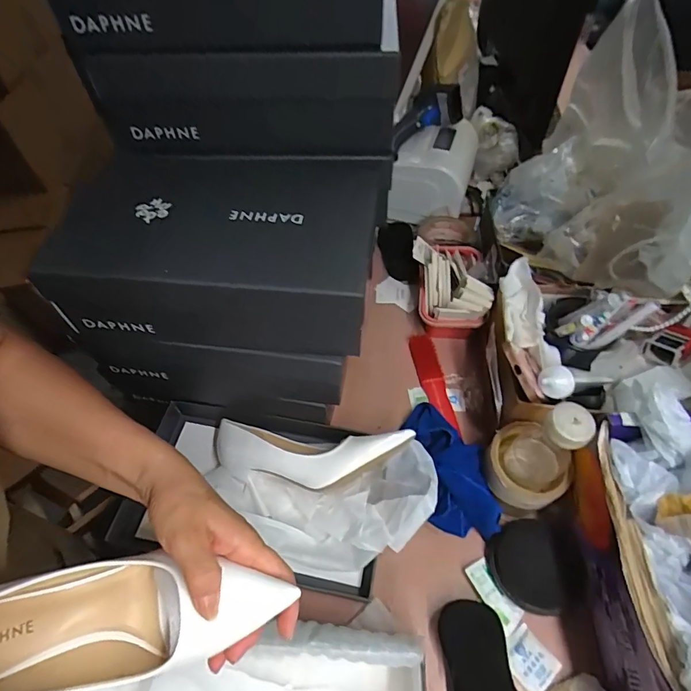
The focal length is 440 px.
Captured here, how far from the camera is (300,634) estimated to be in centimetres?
38.5

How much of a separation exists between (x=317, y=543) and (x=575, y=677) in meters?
0.283

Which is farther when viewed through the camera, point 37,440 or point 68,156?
point 68,156

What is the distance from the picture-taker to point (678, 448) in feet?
1.323

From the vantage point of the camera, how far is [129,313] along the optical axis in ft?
1.367

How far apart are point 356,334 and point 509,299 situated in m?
0.269

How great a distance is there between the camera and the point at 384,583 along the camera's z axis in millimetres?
496

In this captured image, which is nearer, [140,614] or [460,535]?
[140,614]

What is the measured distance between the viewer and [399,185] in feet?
2.472

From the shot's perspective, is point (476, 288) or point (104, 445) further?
point (476, 288)

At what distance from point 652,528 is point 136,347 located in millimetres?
521

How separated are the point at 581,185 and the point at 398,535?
55.3 cm

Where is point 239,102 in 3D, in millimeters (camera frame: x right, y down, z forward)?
(-113, -259, 462)

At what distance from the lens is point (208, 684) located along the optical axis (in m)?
0.382

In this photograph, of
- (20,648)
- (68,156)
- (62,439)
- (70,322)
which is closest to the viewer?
(20,648)

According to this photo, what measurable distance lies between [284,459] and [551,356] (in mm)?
376

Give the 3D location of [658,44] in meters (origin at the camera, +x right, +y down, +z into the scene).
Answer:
(0.368, -0.354, 0.512)

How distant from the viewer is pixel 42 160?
4.348 feet

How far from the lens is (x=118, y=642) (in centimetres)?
30.8

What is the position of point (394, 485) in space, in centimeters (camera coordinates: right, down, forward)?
(5.7, 16.3, 50.6)

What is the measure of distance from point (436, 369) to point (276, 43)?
43.4cm

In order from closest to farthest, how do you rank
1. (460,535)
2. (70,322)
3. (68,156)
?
(70,322) < (460,535) < (68,156)

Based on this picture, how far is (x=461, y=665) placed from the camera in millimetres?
440
